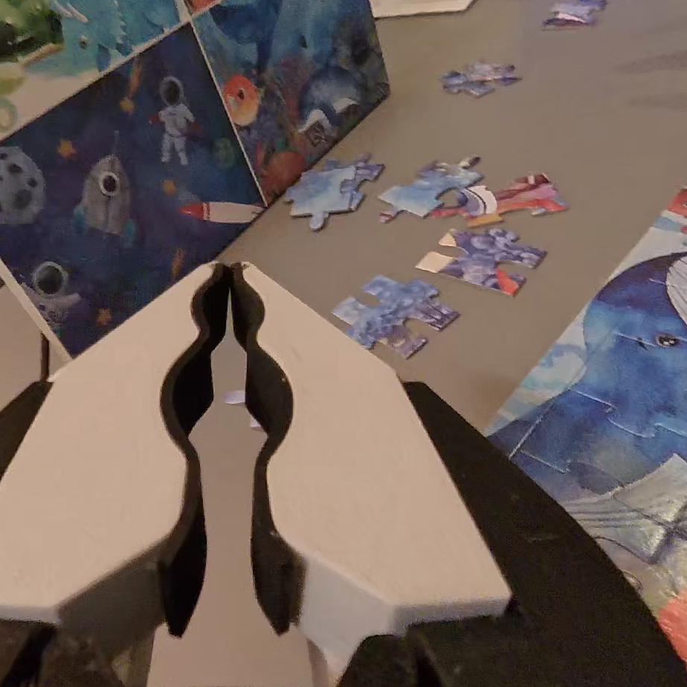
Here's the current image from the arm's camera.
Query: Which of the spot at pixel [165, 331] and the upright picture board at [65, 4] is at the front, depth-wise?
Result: The spot at pixel [165, 331] is closest.
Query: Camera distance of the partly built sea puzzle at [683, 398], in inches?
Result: 9 in, roughly.
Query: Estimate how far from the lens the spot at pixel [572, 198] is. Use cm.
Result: Estimated at 32 cm.
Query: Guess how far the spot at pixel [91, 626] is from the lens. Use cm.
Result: About 6 cm.
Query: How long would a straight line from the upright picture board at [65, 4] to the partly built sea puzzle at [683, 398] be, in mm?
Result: About 282 mm.
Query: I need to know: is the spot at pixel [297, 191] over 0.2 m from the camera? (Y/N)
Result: Y
